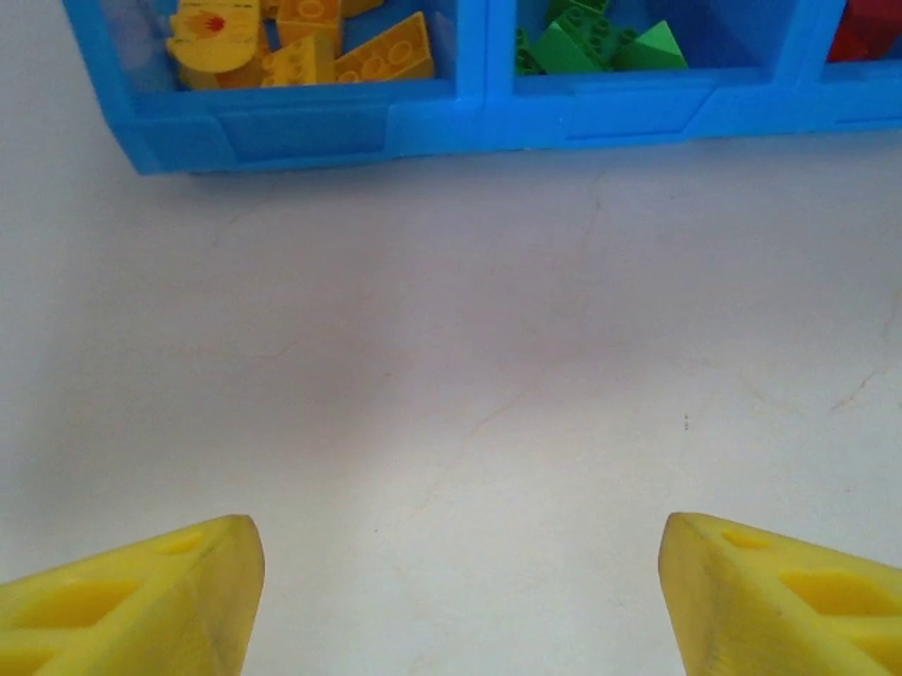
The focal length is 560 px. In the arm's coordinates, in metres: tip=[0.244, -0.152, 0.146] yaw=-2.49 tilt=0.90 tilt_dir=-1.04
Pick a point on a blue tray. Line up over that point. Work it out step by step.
Blue tray: at (758, 78)
Where the gripper would land: (415, 573)
Offset right in the picture ≈ 0.155 m
Offset up in the picture ≈ 0.213 m
Picture right, in the arm's axes = (cos(yaw), sin(yaw)) = (cos(-2.49), sin(-2.49)) = (-0.795, -0.606)
Picture up, in the arm's axes = (-sin(yaw), cos(yaw)) = (0.606, -0.795)
Move = offset right × picture right + offset up × picture up = 0.155 × (-0.795, -0.606) + 0.213 × (0.606, -0.795) = (0.006, -0.263) m
Target = tip + move = (0.244, -0.152) + (0.006, -0.263) = (0.250, -0.415) m
Distance to move = √(0.006² + (-0.263)²) = 0.263 m
Already lined up (within 0.02 m)? 0.263 ≥ 0.02, so no
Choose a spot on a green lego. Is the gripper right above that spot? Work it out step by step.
Green lego: at (656, 49)
Where the gripper would land: (415, 573)
Offset right in the picture ≈ 0.110 m
Offset up in the picture ≈ 0.234 m
Picture right, in the arm's axes = (cos(yaw), sin(yaw)) = (cos(-2.49), sin(-2.49)) = (-0.795, -0.606)
Picture up, in the arm's axes = (-sin(yaw), cos(yaw)) = (0.606, -0.795)
Move = offset right × picture right + offset up × picture up = 0.110 × (-0.795, -0.606) + 0.234 × (0.606, -0.795) = (0.054, -0.253) m
Target = tip + move = (0.244, -0.152) + (0.054, -0.253) = (0.298, -0.405) m
Distance to move = √(0.054² + (-0.253)²) = 0.259 m
Lined up (within 0.02 m)? 0.259 ≥ 0.02, so no
